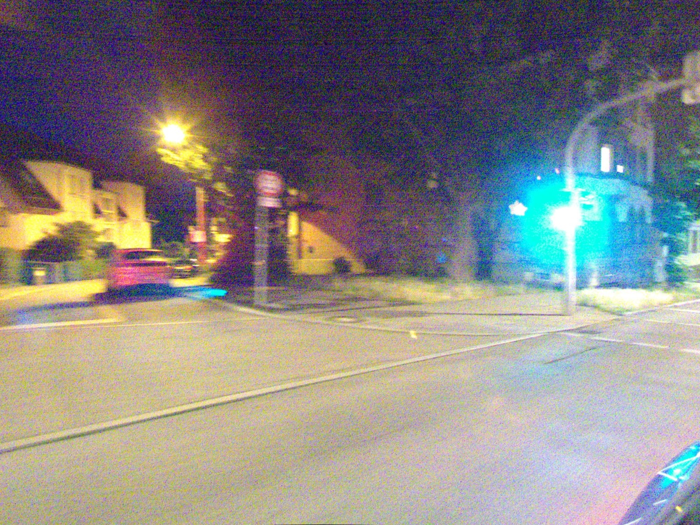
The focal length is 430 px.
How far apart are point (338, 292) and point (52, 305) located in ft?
26.2

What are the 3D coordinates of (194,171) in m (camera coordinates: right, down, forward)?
(-7.55, -4.24, 20.59)

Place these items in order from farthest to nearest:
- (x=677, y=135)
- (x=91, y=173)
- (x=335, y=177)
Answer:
(x=91, y=173) > (x=335, y=177) > (x=677, y=135)

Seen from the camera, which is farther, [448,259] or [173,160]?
[448,259]

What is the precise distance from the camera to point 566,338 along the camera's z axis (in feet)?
27.7

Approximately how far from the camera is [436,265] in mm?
25658

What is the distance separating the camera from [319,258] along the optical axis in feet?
89.3

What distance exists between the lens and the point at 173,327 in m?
7.72

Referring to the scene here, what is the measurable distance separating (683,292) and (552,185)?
6512mm

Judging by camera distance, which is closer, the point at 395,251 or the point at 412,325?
the point at 412,325

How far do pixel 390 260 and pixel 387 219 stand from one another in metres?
2.50

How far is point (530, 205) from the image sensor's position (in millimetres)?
21491

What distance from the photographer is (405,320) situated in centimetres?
917

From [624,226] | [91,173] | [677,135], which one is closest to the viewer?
[677,135]

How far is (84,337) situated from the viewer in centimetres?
674

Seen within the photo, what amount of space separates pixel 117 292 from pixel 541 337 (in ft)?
40.5

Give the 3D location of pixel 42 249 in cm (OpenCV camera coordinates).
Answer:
(-1980, -83, 2681)

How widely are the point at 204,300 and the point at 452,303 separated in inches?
274

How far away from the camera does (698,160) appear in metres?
16.6

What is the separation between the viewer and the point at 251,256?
18.5 metres

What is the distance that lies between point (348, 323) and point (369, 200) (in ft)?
64.2

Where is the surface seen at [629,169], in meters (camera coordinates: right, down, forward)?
(13.14, -4.23, 21.28)

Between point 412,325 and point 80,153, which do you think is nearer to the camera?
point 412,325
